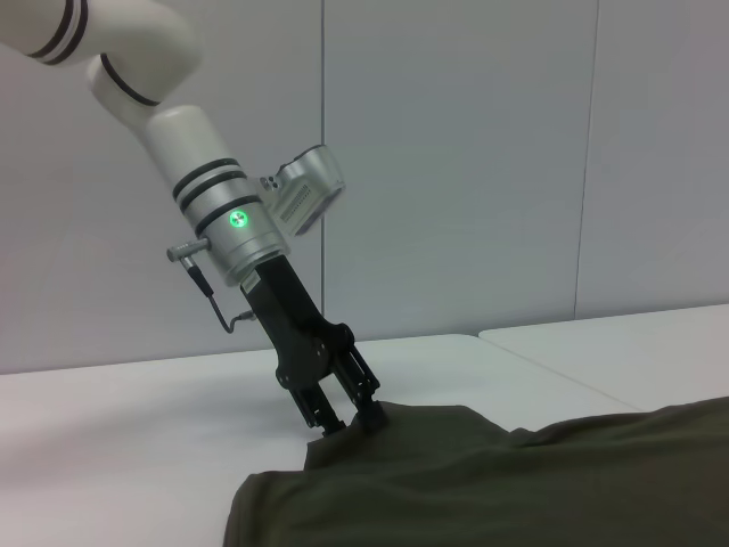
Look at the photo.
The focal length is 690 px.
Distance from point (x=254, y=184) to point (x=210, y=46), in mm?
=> 281 mm
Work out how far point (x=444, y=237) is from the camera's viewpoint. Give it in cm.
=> 92.2 cm
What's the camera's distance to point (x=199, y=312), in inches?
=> 31.6 in
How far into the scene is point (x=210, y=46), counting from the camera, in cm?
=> 76.3 cm
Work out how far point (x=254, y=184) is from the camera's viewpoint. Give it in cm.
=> 56.1 cm
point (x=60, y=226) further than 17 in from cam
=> Yep
